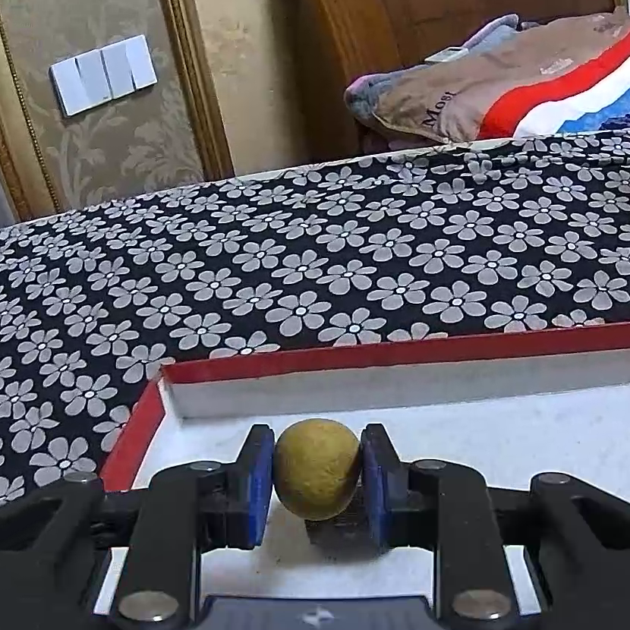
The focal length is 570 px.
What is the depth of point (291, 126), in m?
1.186
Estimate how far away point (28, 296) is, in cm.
42.7
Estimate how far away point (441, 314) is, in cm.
32.5
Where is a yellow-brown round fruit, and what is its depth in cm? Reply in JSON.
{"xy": [315, 467], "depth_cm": 13.6}
